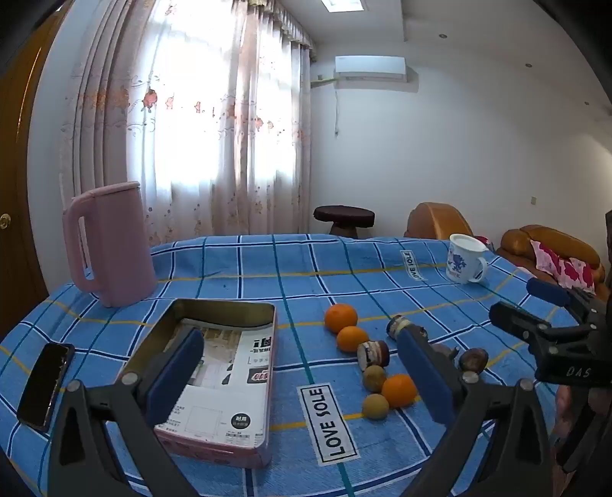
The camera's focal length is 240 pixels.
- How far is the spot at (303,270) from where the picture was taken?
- 1.6 ft
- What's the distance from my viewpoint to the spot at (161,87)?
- 2.5 ft
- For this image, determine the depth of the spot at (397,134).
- 6.9 ft
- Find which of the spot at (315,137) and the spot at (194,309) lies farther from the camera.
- the spot at (315,137)
